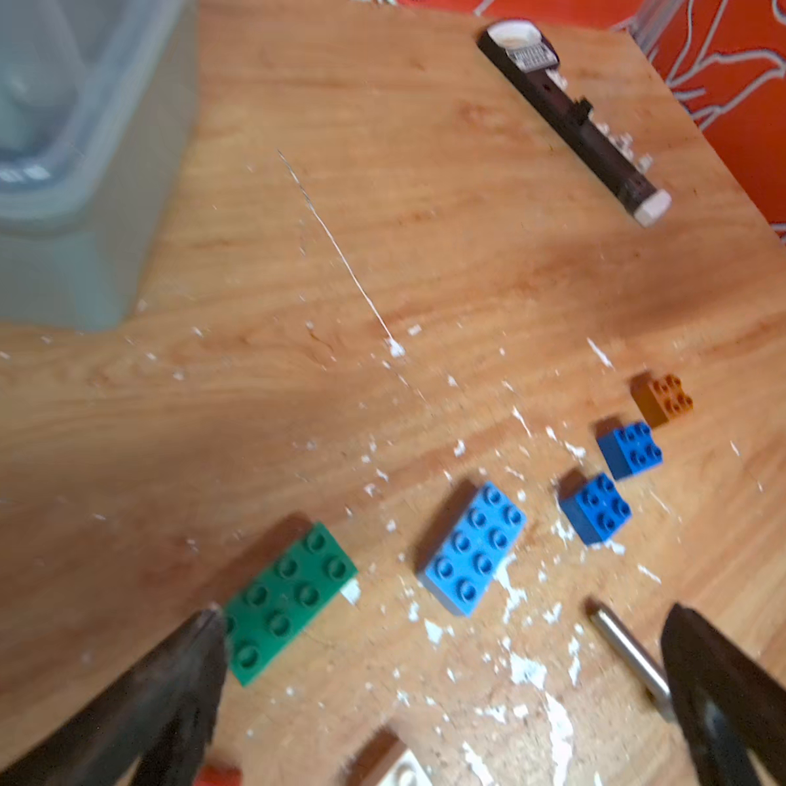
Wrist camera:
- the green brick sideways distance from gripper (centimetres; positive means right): -7.4
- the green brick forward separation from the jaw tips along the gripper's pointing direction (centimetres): 7.4
